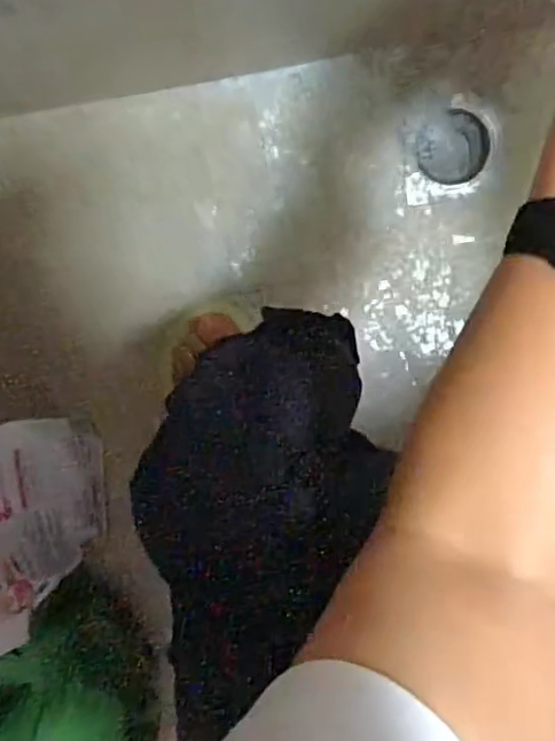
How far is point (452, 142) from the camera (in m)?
0.672
